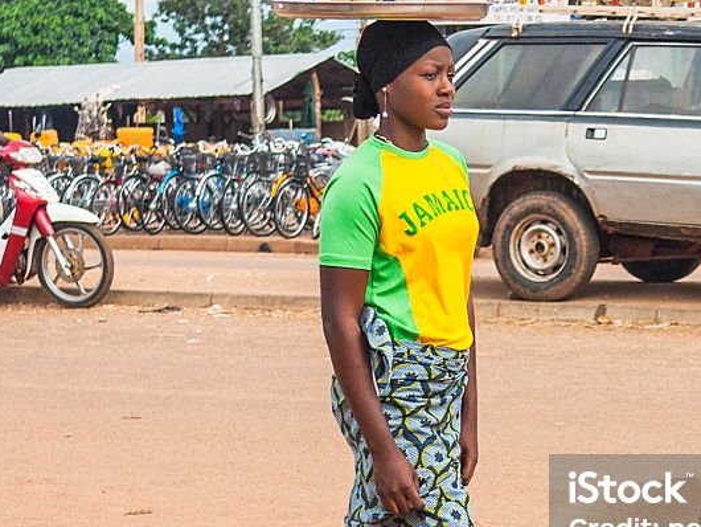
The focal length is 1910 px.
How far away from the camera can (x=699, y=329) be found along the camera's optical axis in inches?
512

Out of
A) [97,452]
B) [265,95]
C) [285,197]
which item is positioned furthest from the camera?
[265,95]

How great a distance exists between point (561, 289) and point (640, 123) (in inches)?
51.7

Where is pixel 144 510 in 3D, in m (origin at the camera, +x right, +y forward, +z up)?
(-0.80, 7.46, -0.96)

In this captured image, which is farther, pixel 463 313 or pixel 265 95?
pixel 265 95

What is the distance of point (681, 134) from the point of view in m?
13.3

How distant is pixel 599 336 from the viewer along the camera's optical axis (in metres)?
12.6

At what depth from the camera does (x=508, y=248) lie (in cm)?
1393

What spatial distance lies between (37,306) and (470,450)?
11.5 m

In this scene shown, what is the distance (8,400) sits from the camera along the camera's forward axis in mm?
10445

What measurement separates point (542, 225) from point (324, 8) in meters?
9.46

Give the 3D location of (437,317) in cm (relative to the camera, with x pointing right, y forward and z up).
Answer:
(19, 411, -12)

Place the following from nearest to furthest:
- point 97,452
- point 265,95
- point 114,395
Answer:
point 97,452
point 114,395
point 265,95

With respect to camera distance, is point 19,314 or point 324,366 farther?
point 19,314

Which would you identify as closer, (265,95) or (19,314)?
(19,314)

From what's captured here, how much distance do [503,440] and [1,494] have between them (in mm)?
2351

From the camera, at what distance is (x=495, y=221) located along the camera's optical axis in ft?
46.1

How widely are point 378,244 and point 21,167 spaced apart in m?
11.2

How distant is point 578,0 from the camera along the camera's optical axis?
14.4 meters

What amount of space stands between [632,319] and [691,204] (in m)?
0.90

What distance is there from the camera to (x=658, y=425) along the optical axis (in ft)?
29.7

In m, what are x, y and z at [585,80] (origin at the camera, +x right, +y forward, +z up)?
(1.69, 13.81, 1.32)

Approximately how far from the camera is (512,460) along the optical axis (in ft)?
27.3
